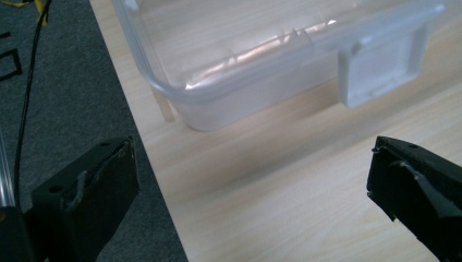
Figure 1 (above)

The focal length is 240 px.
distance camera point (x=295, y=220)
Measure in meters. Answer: 0.214 metres
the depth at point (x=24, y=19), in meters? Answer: 0.969 metres
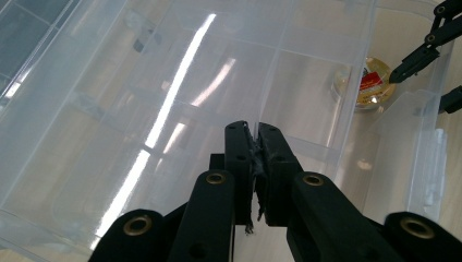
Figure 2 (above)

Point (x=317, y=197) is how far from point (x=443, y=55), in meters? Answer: 0.237 metres
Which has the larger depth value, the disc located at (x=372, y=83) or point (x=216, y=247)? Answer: The disc located at (x=372, y=83)
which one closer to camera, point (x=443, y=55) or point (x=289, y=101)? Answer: Point (x=443, y=55)
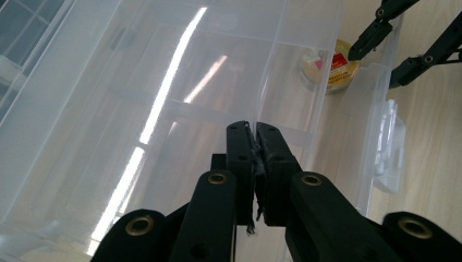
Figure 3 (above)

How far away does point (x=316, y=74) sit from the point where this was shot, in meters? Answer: 0.299 metres
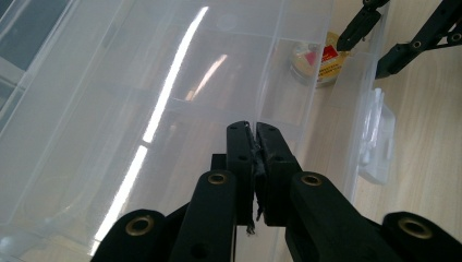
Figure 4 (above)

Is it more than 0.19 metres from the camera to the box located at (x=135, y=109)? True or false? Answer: True
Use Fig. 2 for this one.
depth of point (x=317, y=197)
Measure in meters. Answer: 0.066 metres
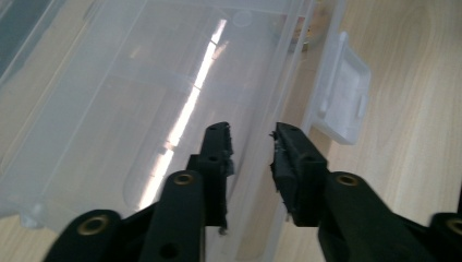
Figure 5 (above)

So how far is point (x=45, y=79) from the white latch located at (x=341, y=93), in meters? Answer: 0.414 metres
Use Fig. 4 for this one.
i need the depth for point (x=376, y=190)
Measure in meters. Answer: 0.251 metres
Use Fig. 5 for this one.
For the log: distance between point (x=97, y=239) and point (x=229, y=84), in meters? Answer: 0.248 metres
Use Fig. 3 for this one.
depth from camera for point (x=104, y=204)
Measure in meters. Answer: 0.289 metres
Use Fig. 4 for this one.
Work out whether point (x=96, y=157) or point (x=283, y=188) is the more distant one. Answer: Point (x=96, y=157)
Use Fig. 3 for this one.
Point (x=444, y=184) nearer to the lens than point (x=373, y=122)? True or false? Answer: False
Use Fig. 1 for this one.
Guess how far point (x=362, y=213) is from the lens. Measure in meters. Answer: 0.216 metres
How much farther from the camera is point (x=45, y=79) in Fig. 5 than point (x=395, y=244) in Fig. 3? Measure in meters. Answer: 0.305 metres
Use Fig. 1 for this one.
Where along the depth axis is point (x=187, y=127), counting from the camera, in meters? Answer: 0.233 metres
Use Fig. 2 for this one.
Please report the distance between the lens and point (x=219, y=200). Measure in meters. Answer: 0.065 metres
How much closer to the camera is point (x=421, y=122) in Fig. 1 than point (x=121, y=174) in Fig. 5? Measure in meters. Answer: 0.047 metres
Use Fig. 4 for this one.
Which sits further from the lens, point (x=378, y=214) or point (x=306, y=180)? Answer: Point (x=378, y=214)
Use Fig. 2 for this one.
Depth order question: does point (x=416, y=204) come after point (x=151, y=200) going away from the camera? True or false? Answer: False
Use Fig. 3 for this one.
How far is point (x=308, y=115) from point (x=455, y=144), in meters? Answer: 0.161 metres
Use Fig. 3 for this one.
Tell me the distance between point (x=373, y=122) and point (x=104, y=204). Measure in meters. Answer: 0.306 metres
